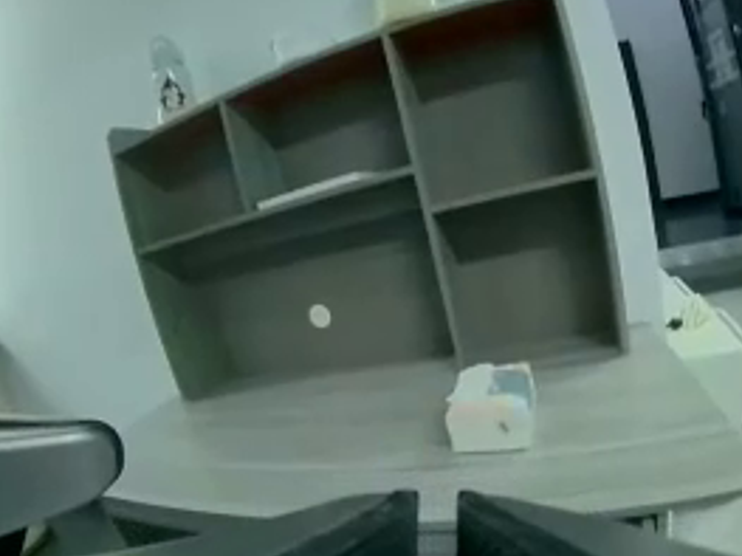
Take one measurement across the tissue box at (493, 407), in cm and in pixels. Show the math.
Real size ≈ 9.3 cm
Edges: (447, 407), (534, 407)
Size in pixels = 534 − 447 = 87 px
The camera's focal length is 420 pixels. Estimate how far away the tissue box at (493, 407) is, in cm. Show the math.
Depth = focal length × real size / size in pixels = 420 × 9.3 / 87 = 44.9 cm
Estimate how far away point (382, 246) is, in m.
0.766
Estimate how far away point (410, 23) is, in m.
0.549
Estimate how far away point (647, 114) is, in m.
3.308
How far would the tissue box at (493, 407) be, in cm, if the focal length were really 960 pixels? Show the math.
Depth = focal length × real size / size in pixels = 960 × 9.3 / 87 = 102.6 cm
